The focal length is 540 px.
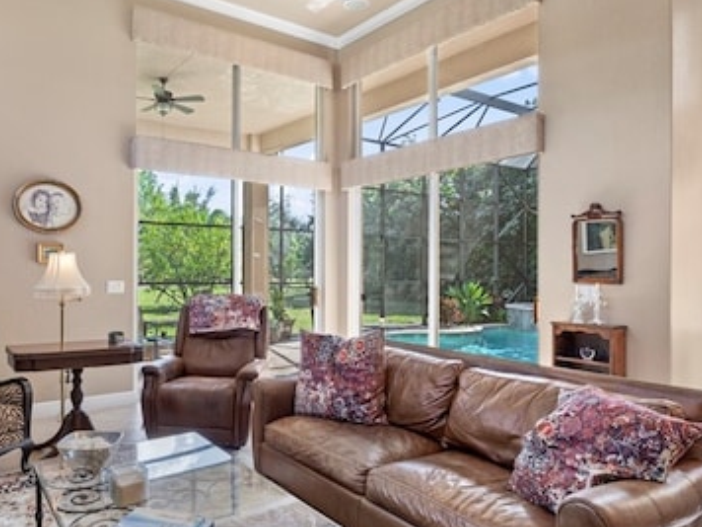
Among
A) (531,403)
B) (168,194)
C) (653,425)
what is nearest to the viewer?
(653,425)

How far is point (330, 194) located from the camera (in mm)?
6433

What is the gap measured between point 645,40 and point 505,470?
3184mm

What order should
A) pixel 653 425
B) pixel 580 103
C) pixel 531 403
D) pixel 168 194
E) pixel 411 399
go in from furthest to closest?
pixel 168 194, pixel 580 103, pixel 411 399, pixel 531 403, pixel 653 425

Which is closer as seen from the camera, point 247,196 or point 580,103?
point 580,103

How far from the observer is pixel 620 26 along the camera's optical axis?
4143mm

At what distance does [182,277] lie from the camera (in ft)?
18.0

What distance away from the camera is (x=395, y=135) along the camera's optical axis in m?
5.96

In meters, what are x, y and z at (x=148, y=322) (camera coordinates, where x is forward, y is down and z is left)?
(5.16, 0.60, 2.03)

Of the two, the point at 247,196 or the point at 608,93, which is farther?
the point at 247,196

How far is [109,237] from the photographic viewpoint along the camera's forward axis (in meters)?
4.60

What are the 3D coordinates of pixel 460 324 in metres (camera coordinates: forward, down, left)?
(5.37, 0.60, -1.01)

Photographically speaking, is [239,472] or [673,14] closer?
[239,472]

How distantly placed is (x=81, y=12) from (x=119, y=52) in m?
0.42

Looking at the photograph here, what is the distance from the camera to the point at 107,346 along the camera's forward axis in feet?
12.1

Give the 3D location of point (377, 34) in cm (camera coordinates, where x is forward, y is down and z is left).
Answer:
(605, -244, -24)

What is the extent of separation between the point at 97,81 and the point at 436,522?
14.6 ft

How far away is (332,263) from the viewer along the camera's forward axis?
21.0 ft

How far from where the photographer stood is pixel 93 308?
14.7 feet

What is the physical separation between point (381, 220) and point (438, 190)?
0.85m

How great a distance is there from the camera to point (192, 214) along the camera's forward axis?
5.56 m

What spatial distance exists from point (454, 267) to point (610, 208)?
1568mm

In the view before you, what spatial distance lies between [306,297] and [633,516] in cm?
500
